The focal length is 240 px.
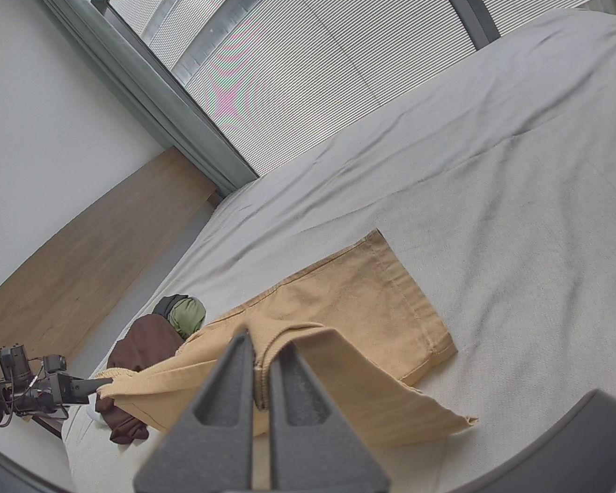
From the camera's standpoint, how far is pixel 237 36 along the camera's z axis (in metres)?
0.844

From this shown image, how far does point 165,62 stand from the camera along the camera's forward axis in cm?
97.3

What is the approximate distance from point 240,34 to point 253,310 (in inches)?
47.03

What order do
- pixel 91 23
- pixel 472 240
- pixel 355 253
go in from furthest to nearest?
1. pixel 91 23
2. pixel 355 253
3. pixel 472 240

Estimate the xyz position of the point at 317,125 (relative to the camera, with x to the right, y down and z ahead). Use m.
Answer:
(0.062, -0.595, 1.120)

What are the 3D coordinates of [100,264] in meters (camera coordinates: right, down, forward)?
(-0.851, 0.110, 0.784)

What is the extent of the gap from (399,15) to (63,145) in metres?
1.662

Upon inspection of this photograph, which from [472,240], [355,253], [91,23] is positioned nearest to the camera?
[472,240]

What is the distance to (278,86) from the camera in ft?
3.302

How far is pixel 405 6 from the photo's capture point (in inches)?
26.81

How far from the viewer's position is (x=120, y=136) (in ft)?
3.240

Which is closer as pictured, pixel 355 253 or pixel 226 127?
pixel 355 253

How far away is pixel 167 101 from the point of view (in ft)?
3.264

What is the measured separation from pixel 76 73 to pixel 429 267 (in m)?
1.857

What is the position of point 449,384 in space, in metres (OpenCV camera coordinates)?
(0.136, 0.131, 0.207)

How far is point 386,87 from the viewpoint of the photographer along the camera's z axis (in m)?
0.940

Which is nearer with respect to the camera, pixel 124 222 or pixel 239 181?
pixel 124 222

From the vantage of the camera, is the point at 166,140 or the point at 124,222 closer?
the point at 124,222

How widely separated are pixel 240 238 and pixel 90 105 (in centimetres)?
121.5

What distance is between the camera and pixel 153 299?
83.1cm

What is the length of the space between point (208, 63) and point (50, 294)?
1310 mm

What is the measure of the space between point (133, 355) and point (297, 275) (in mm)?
439

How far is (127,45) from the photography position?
2.568ft
